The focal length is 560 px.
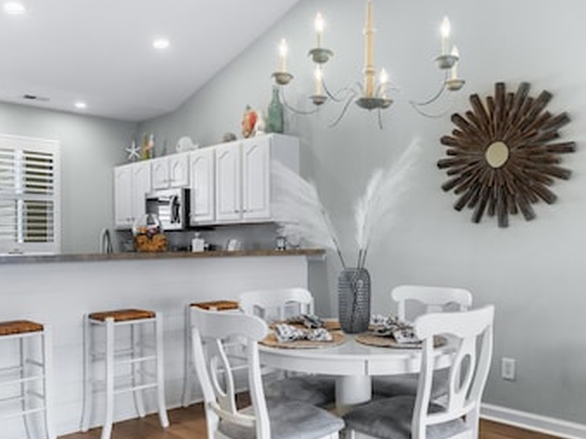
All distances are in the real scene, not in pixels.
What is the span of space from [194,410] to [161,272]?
39.0 inches

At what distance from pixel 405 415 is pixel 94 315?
2.13 meters

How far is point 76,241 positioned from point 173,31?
274cm

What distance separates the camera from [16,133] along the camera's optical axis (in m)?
6.13

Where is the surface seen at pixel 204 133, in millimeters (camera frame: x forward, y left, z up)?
(5966, 914, 883)

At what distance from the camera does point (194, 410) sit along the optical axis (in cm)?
387

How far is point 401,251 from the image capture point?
13.6ft

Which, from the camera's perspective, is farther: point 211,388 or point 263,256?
point 263,256

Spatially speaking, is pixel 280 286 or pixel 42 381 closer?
pixel 42 381

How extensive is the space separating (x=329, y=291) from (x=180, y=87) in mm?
2795

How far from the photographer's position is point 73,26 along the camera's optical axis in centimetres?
474

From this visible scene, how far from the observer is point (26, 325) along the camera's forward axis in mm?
3092

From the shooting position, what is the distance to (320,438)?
2.11 m

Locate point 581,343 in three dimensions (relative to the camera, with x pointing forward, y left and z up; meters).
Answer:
(3.19, -1.69, -0.73)

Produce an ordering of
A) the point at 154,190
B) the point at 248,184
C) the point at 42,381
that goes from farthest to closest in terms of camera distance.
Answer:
the point at 154,190 > the point at 248,184 > the point at 42,381

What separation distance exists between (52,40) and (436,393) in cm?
421

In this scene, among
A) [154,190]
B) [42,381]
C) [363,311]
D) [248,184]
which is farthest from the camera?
[154,190]

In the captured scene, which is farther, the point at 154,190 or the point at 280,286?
the point at 154,190

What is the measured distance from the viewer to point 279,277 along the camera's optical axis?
457cm

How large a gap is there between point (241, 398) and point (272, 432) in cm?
204

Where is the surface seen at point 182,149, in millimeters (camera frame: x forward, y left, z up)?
(5786, 1115, 699)

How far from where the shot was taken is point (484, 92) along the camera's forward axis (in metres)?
3.65

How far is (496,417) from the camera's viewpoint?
356cm
